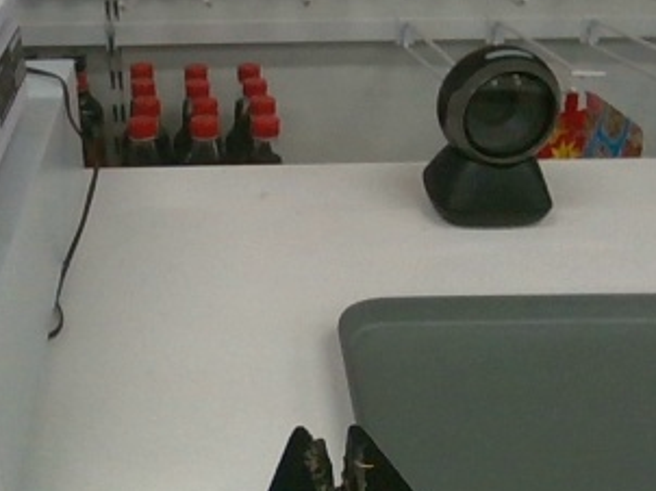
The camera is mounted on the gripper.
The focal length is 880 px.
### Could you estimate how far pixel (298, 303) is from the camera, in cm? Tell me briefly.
59.2 cm from the camera.

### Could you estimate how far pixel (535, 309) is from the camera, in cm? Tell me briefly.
58.7 cm from the camera.

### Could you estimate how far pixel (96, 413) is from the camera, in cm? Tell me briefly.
47.9 cm from the camera.

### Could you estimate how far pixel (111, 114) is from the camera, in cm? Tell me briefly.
117.6 cm from the camera.

